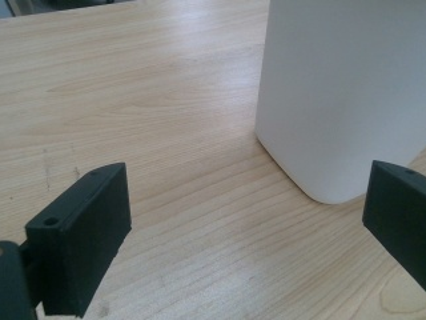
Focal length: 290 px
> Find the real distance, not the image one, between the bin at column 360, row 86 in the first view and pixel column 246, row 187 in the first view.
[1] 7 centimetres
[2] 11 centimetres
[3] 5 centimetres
[2]
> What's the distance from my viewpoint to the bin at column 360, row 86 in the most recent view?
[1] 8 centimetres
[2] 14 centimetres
[2]
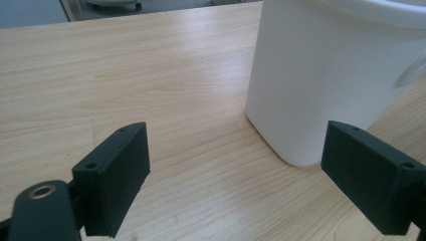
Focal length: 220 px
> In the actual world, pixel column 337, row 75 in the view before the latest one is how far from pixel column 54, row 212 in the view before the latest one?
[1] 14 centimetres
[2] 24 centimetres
[1]
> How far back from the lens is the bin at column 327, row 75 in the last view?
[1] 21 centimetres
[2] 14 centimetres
[2]
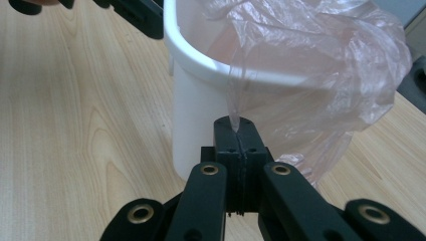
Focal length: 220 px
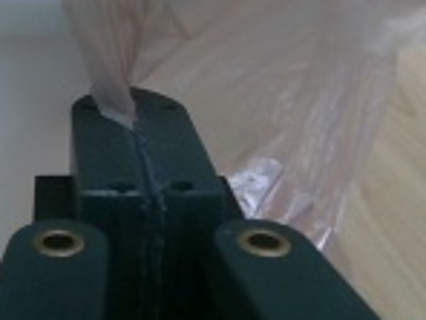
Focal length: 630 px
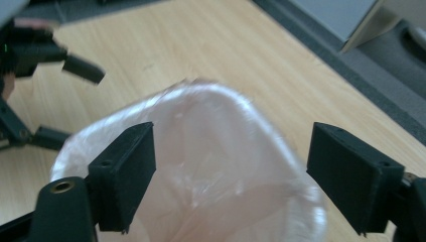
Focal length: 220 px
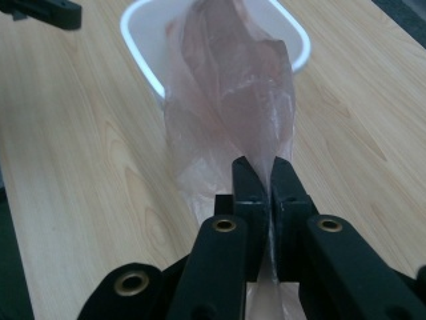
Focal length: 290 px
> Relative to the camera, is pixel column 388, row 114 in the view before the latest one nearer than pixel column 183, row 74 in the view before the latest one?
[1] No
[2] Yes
[1]
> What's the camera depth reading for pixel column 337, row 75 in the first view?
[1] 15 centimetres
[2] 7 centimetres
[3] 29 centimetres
[1]
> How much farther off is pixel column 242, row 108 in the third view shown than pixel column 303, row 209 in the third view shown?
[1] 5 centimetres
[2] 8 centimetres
[1]
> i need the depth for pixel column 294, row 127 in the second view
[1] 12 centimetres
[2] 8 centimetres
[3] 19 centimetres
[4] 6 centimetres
[3]
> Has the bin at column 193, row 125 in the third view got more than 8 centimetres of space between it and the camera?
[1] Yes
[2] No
[1]
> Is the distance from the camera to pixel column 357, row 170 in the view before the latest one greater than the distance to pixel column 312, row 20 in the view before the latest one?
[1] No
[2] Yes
[1]
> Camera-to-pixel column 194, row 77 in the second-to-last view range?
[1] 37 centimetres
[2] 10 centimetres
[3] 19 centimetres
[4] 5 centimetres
[1]
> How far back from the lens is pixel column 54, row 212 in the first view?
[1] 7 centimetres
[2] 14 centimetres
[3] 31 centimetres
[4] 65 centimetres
[1]
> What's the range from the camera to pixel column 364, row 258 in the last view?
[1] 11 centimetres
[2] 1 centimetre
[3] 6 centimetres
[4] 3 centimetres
[3]
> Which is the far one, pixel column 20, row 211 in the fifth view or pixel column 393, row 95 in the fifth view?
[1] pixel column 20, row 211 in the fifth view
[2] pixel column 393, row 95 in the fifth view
[2]
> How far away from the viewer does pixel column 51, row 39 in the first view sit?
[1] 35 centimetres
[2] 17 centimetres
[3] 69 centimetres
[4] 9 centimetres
[1]
